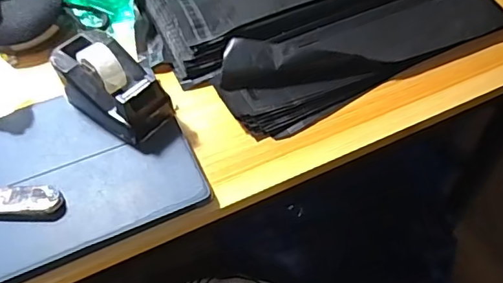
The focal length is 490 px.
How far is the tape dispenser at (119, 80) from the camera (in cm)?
42.0
